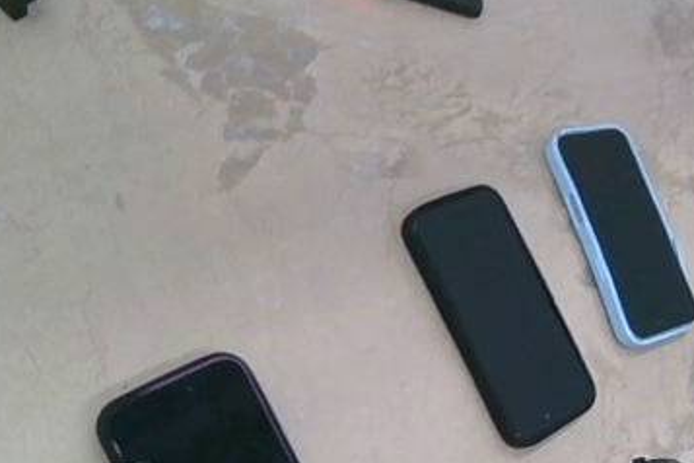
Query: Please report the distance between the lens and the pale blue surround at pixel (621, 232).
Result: 553 millimetres
